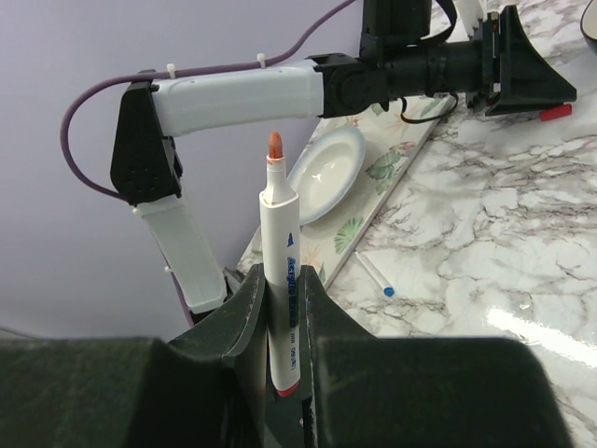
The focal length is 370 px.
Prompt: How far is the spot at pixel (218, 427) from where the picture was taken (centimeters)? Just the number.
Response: 6.3

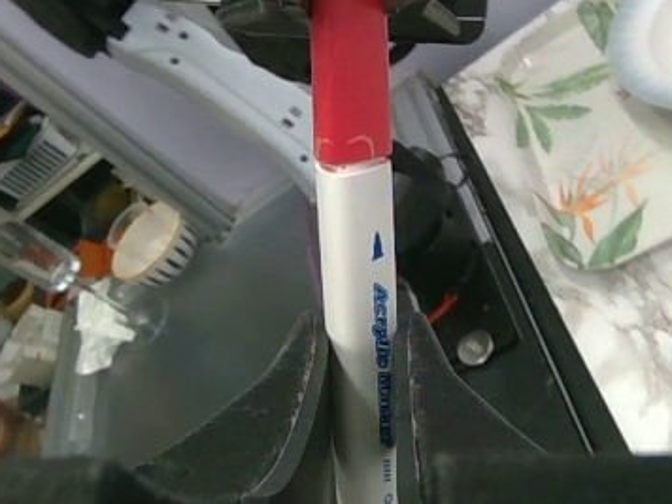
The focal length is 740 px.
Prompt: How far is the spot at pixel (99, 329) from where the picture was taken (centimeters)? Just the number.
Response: 91.6

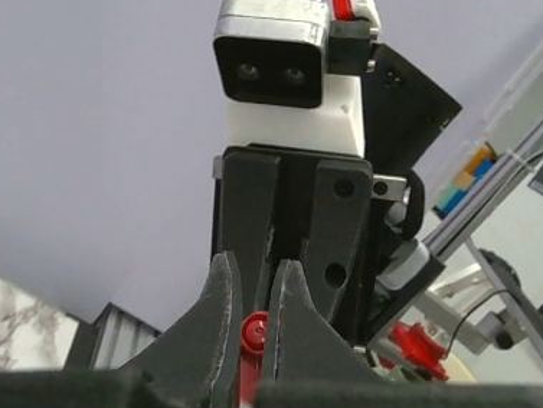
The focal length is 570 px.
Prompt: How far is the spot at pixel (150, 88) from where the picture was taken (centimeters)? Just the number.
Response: 69.9

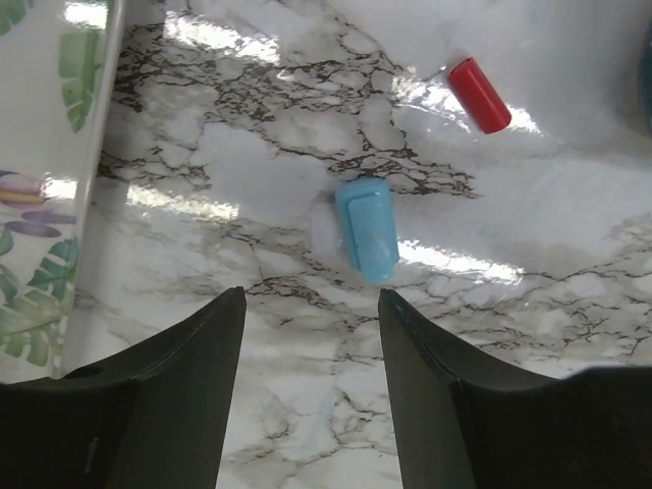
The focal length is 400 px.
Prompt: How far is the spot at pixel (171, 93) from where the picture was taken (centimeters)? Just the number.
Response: 16.4

